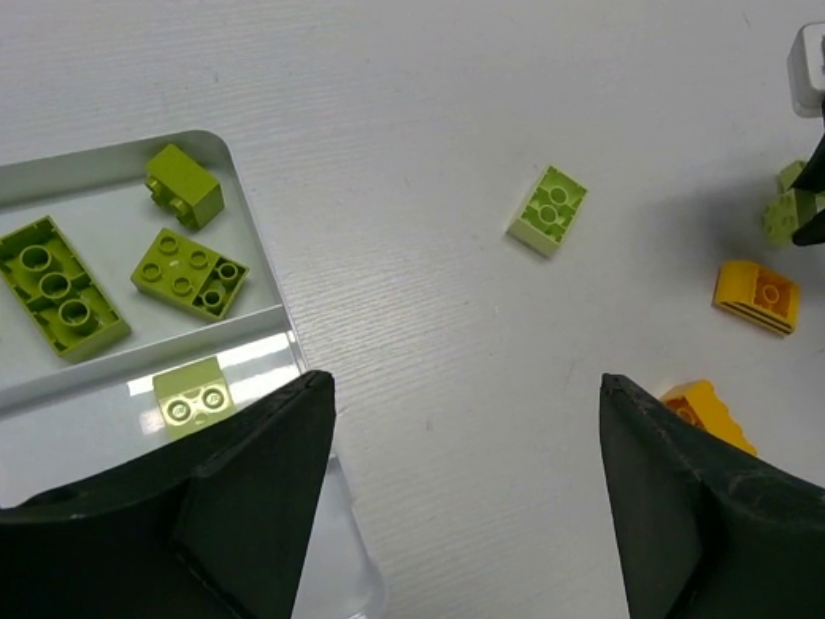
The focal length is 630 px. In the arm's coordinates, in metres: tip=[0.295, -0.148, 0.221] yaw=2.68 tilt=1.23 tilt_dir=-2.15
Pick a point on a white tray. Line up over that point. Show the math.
White tray: at (65, 421)
Spot straight below the gripper: (351, 464)
Gap right in the image ≈ -0.139 m
Gap up in the image ≈ 0.015 m
Image right, in the arm's axes = (cos(yaw), sin(yaw)) = (cos(2.68), sin(2.68)) = (-0.895, 0.445)
Image up, in the arm's axes = (-sin(yaw), cos(yaw)) = (-0.445, -0.895)
Move = gap right × image right + gap up × image up = -0.139 × (-0.895, 0.445) + 0.015 × (-0.445, -0.895) = (0.118, -0.075) m
Goal = tip + move = (0.295, -0.148) + (0.118, -0.075) = (0.413, -0.223) m
Length of the move = √(0.118² + (-0.075)²) = 0.140 m
Already lined up (within 0.02 m)? 0.140 ≥ 0.02, so no
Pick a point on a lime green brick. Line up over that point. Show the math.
Lime green brick: at (186, 275)
Spot straight below the gripper: (351, 464)
Gap right in the image ≈ -0.093 m
Gap up in the image ≈ 0.088 m
Image right, in the arm's axes = (cos(yaw), sin(yaw)) = (cos(2.68), sin(2.68)) = (-0.895, 0.445)
Image up, in the arm's axes = (-sin(yaw), cos(yaw)) = (-0.445, -0.895)
Move = gap right × image right + gap up × image up = -0.093 × (-0.895, 0.445) + 0.088 × (-0.445, -0.895) = (0.044, -0.120) m
Goal = tip + move = (0.295, -0.148) + (0.044, -0.120) = (0.339, -0.268) m
Length of the move = √(0.044² + (-0.120)²) = 0.128 m
Already lined up (within 0.02 m)? 0.128 ≥ 0.02, so no
